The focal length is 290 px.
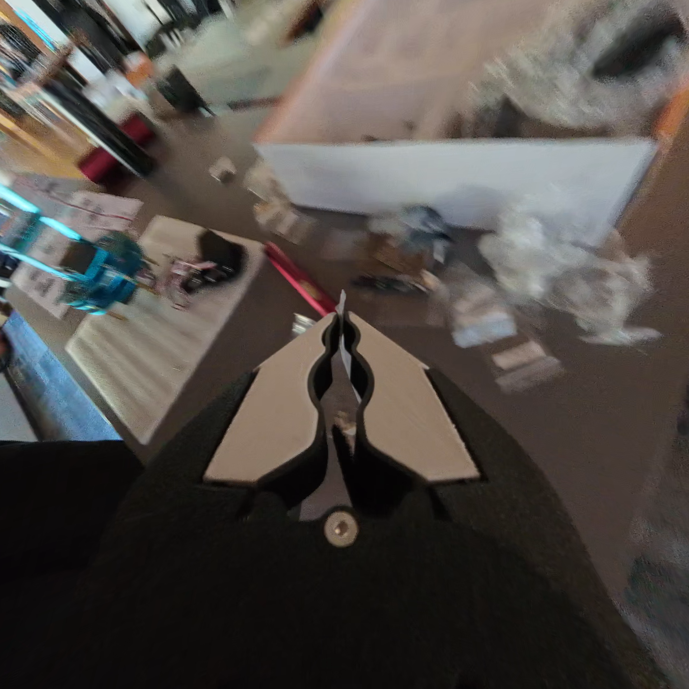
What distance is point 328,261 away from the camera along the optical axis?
0.322 metres

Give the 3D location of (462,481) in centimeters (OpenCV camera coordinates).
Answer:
(2.6, 3.0, 6.4)

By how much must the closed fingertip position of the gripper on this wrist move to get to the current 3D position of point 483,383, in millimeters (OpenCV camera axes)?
(104, 44, 62)

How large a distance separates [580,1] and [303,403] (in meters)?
0.245

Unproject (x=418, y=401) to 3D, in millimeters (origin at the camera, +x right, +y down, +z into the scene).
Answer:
(21, 16, 84)

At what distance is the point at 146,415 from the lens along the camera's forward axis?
34.7cm

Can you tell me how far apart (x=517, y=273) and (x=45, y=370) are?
402.5cm

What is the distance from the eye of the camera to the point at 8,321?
3.622 meters

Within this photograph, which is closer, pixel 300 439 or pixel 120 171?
pixel 300 439

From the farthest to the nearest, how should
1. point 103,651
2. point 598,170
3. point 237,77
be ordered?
point 237,77 → point 598,170 → point 103,651

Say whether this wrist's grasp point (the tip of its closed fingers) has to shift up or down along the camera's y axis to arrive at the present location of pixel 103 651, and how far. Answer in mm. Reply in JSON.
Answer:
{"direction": "down", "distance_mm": 56}

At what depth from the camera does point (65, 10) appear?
378.8cm

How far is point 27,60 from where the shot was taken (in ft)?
10.590

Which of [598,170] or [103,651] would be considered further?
[598,170]

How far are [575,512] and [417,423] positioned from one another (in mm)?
168

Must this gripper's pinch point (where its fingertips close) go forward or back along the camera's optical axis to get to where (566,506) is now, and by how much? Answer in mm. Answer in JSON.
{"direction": "forward", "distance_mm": 20}

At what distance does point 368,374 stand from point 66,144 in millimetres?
6704

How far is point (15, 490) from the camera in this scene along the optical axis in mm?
282

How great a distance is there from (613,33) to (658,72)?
30 millimetres

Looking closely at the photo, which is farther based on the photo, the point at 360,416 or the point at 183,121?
the point at 183,121

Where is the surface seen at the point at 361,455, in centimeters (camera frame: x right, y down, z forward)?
(0.4, 2.9, 7.5)

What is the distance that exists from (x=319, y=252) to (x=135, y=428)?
305 millimetres

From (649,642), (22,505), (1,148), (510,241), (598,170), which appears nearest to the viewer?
(598,170)

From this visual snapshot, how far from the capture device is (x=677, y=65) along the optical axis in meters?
0.139

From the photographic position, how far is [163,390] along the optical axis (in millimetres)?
351

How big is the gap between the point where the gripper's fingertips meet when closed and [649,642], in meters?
1.352

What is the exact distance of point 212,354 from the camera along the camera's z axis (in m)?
0.341
